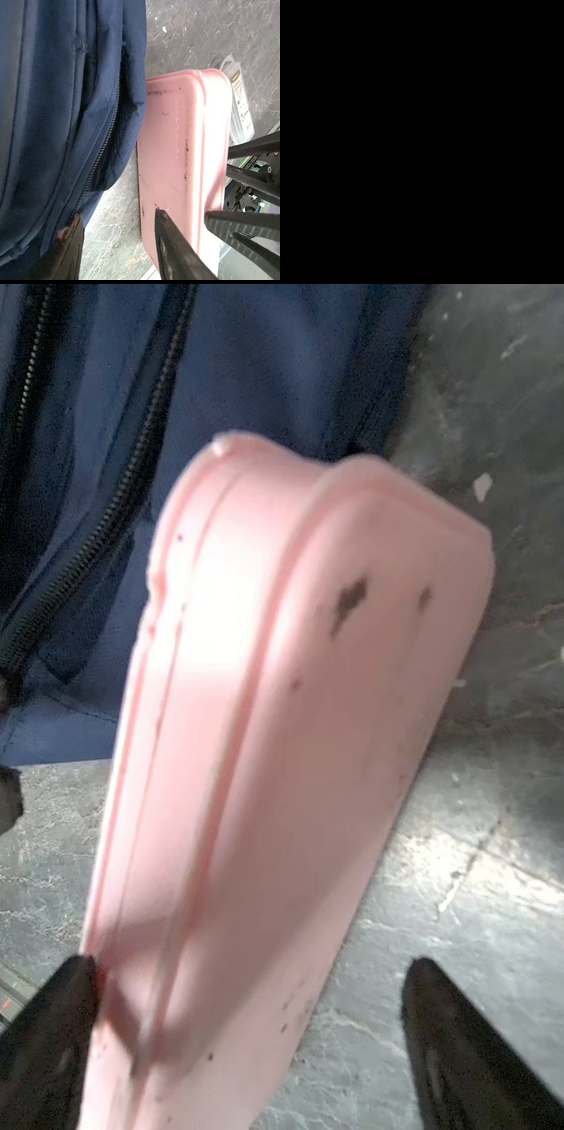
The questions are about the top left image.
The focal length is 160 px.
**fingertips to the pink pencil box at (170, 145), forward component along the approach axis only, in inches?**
1.6

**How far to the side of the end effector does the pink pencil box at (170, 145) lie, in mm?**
right by 39

